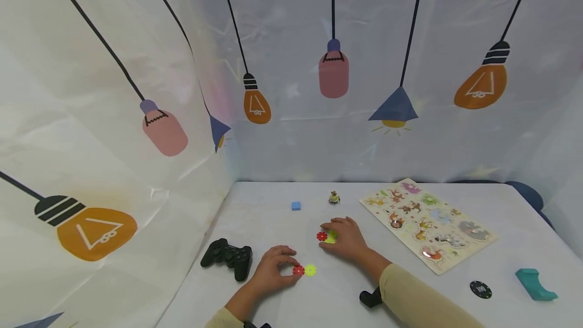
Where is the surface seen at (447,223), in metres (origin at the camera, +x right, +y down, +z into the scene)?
(0.449, 0.187, 0.602)

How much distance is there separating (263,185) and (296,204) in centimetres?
20.0

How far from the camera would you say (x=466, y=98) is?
1.799 ft

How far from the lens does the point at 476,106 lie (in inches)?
21.77

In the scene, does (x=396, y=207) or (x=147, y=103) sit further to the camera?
(x=396, y=207)

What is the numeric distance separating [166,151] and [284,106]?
1.154ft

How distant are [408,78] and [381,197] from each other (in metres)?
0.41

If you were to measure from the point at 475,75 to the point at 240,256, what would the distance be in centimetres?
79.4

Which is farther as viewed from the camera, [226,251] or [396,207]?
[396,207]

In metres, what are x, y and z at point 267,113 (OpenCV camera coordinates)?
(-0.075, -0.181, 0.656)

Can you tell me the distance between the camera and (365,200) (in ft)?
2.33

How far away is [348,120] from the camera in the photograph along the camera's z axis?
62.9 centimetres

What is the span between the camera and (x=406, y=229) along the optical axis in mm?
611

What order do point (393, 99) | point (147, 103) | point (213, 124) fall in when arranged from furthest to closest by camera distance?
1. point (213, 124)
2. point (393, 99)
3. point (147, 103)

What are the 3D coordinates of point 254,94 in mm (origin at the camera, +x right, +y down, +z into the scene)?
(-114, -240, 635)

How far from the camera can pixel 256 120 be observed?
68.8 centimetres

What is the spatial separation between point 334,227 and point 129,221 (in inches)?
18.81

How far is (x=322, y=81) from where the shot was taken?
0.56m

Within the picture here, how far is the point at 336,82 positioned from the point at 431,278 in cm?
195.0

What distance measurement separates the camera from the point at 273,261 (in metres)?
0.54

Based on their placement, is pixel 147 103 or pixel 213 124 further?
pixel 213 124

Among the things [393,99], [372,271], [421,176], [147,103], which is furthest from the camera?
[421,176]

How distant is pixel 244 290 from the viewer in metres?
0.48
